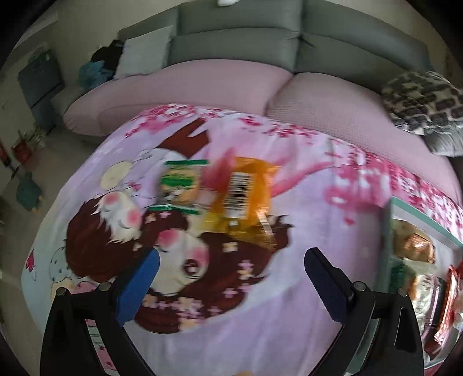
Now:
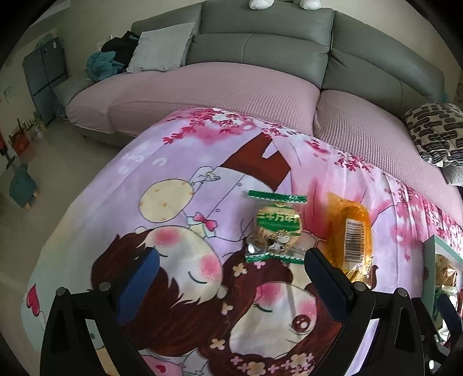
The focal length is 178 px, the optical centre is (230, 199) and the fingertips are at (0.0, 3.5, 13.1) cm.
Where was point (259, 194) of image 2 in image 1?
[173, 162]
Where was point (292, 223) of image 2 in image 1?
[188, 180]
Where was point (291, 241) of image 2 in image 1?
[184, 193]
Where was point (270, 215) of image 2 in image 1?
[172, 175]
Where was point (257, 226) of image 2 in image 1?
[161, 184]
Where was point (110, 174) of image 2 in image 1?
[87, 165]
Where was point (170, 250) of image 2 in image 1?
[111, 206]
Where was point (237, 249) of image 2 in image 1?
[151, 203]
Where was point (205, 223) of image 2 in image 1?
[134, 186]
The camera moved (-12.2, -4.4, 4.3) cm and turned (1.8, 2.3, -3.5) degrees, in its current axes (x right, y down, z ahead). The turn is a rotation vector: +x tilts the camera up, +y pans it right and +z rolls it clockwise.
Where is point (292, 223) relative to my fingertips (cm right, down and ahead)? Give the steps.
In image 1: (188, 180)
Lens distortion: small
Without the rotation = (188, 180) rotated by (-1.8, -2.3, 3.5) degrees = (182, 183)
Disparity in x = 182 - 292 = -110 px
Pixels from centre = 182 - 230 = -48 px
Depth = (focal length · move right - pixels from centre · move ahead) / disparity = (178 · (-12.2) - (-48) · 4.3) / (-110) = (-2171.6 - (-206.4)) / (-110) = -1965.2 / (-110) = 17.9 cm
Right of the camera ≈ 6.4 cm
Down from the camera ≈ 2.5 cm
From the fingertips = (right, down, depth) - fingertips = (6.4, 2.5, 17.9) - (0.0, 3.5, 13.1) = (6.4, -1.0, 4.8) cm
Between the fingers? no
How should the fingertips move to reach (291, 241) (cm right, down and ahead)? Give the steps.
In image 1: (184, 193)
Lens distortion: small
Without the rotation = (184, 193) rotated by (-1.8, -2.3, 3.5) degrees = (177, 196)
Disparity in x = 177 - 291 = -114 px
Pixels from centre = 177 - 230 = -53 px
Depth = (focal length · move right - pixels from centre · move ahead) / disparity = (178 · (-12.2) - (-53) · 4.3) / (-114) = (-2171.6 - (-227.9)) / (-114) = -1943.7 / (-114) = 17.1 cm
Right of the camera ≈ 6.1 cm
Down from the camera ≈ 4.2 cm
From the fingertips = (right, down, depth) - fingertips = (6.1, 4.2, 17.1) - (0.0, 3.5, 13.1) = (6.1, 0.7, 4.0) cm
Between the fingers? no
